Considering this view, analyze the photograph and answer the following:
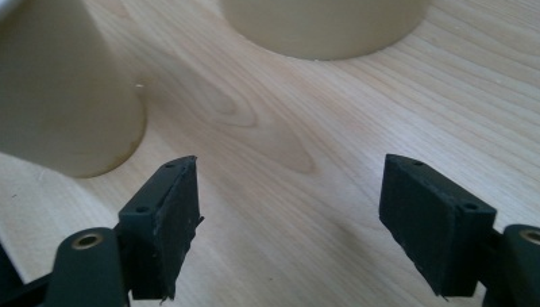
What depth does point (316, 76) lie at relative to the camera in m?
0.15

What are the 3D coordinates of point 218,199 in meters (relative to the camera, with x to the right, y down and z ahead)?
(-0.023, 0.020, 0.130)

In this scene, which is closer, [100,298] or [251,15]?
[100,298]

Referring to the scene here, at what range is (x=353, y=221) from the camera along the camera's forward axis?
123mm

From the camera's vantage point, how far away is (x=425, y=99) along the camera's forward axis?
0.475 feet

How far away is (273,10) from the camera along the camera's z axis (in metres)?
0.14

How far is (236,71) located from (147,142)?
60 millimetres

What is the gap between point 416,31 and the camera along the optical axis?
0.536ft

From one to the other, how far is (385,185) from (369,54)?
92 millimetres

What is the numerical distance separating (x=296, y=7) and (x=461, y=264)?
114 mm

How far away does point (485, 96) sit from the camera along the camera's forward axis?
14.4 cm

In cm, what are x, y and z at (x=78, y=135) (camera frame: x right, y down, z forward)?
(-7.3, -0.7, 11.0)

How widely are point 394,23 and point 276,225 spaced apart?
11.2cm

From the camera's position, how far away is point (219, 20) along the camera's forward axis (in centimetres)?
17.7

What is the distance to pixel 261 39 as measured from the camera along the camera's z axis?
15.9cm

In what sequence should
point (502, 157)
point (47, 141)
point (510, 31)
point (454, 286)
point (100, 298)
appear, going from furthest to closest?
point (510, 31), point (502, 157), point (47, 141), point (454, 286), point (100, 298)

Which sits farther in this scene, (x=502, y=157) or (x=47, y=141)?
(x=502, y=157)

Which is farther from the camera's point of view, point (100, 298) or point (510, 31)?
point (510, 31)

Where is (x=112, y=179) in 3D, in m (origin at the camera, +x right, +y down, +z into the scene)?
(-0.074, 0.012, 0.137)

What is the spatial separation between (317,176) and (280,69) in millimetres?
63

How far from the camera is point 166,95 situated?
155mm

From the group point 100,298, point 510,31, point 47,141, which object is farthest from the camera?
point 510,31

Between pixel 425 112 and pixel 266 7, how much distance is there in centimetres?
9.1
